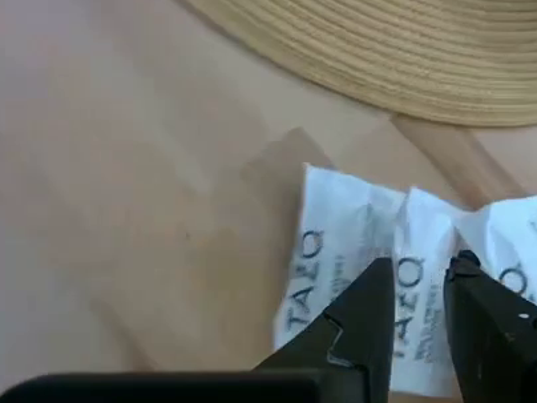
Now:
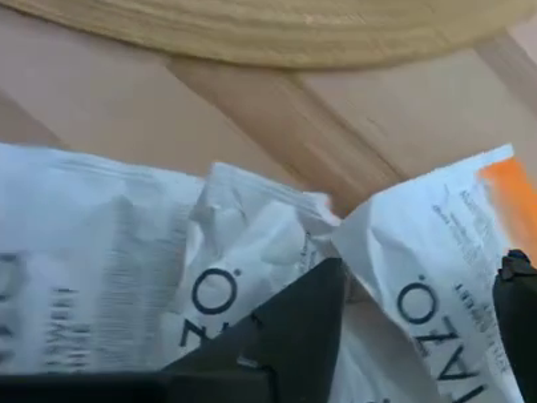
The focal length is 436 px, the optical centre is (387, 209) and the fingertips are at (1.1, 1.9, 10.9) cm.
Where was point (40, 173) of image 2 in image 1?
[331, 186]
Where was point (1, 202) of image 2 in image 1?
[313, 201]
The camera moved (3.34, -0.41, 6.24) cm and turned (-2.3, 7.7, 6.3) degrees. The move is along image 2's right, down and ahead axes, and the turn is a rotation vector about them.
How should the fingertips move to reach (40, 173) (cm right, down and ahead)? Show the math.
Match in image 1: (331, 186)
Lens distortion: small
Without the rotation = (331, 186) rotated by (2.3, -7.7, -6.3) degrees = (267, 177)
Parallax in x = 267 - 40 = 227 px
Pixels from centre = 267 - 387 = -120 px
Depth = (focal length × move right - pixels from centre × move ahead) / parallax = (436 × 3.34 - (-120) × 6.24) / 227 = (1456.24 - (-748.8)) / 227 = 2205.04 / 227 = 9.7 cm
Right of the camera = (x - centre x) × depth / focal length = (40 - 387) × 9.7 / 436 = -7.7 cm
Down from the camera = (y - centre y) × depth / focal length = (173 - 209) × 9.7 / 436 = -0.8 cm
From the fingertips = (right, down, depth) - fingertips = (-7.7, -0.8, 9.7) - (1.1, 1.9, 10.9) = (-8.8, -2.7, -1.2) cm
Between the fingers? no
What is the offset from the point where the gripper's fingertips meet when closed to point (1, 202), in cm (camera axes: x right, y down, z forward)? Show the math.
Match in image 1: (313, 201)
Lens distortion: small
Without the rotation = (313, 201) rotated by (2.3, -7.7, -6.3) degrees = (249, 195)
Parallax in x = 249 - 1 = 248 px
Pixels from centre = 249 - 387 = -138 px
Depth = (focal length × move right - pixels from centre × move ahead) / parallax = (436 × 3.34 - (-138) × 6.24) / 248 = (1456.24 - (-861.12)) / 248 = 2317.36 / 248 = 9.3 cm
Right of the camera = (x - centre x) × depth / focal length = (1 - 387) × 9.3 / 436 = -8.2 cm
Down from the camera = (y - centre y) × depth / focal length = (202 - 209) × 9.3 / 436 = -0.1 cm
From the fingertips = (right, down, depth) - fingertips = (-8.2, -0.1, 9.3) - (1.1, 1.9, 10.9) = (-9.3, -2.0, -1.6) cm
Between the fingers? no
